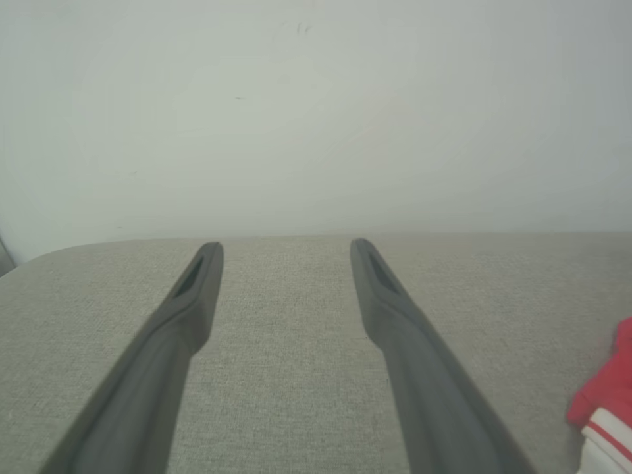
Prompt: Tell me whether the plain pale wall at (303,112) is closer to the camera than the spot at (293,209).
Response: Yes

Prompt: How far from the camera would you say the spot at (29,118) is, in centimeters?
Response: 51.4 cm

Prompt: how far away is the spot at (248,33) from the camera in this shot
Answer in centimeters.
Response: 46.3 cm

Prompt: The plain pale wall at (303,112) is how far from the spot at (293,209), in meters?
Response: 0.174 m

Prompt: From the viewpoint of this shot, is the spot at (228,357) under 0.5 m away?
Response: Yes

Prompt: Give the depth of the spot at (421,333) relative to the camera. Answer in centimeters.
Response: 7.3 cm

